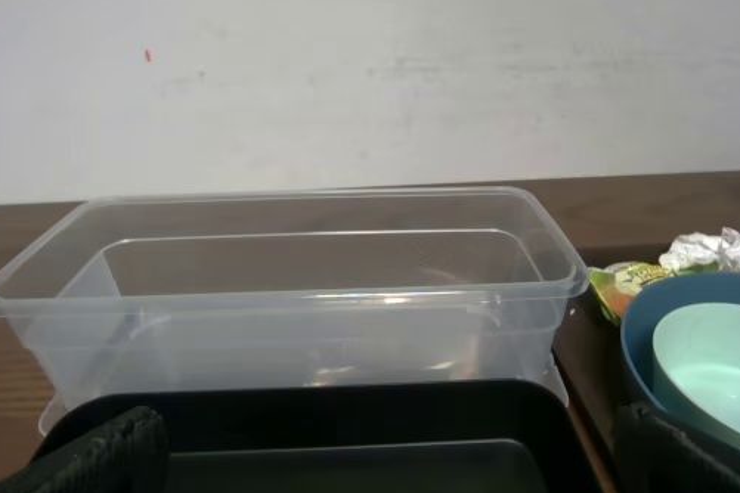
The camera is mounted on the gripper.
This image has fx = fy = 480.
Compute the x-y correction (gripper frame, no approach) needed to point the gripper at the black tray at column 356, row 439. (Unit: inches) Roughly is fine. Left 1 in and down 6 in.
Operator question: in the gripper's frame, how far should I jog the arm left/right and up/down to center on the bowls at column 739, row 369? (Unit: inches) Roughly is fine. Right 9 in and down 5 in.
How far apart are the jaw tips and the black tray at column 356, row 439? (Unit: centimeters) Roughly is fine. 20 cm.
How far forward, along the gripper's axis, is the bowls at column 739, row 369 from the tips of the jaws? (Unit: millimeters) 175 mm.
